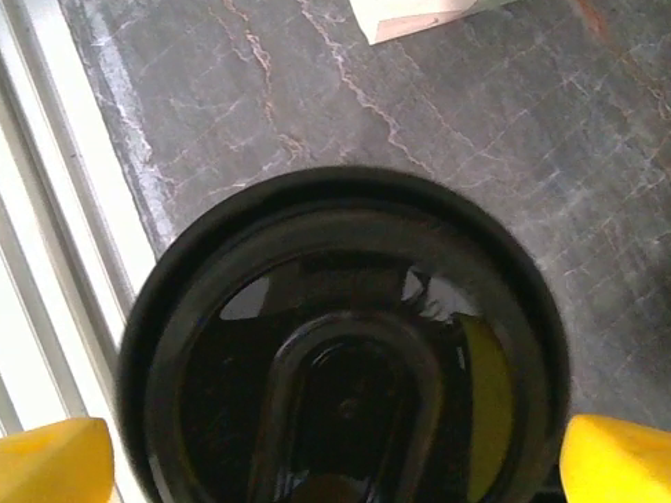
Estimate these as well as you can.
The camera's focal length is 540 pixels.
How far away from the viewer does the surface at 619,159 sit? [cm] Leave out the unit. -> 20.7
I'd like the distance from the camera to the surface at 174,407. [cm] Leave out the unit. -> 9.7
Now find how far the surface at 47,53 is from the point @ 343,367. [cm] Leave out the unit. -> 18.7
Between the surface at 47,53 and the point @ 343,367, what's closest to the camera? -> point @ 343,367
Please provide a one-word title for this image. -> Gripper
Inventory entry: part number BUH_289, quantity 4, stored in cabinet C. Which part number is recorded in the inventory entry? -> The recorded part number is BUH_289.
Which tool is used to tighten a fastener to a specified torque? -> A torque wrench
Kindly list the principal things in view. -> Round black object, yellow tips, grey veined surface, pale metallic rails, pale block corner
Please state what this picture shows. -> A round, glossy black object with a raised arch-shaped ridge lies on a grey, veined surface between two yellow gripper tips.
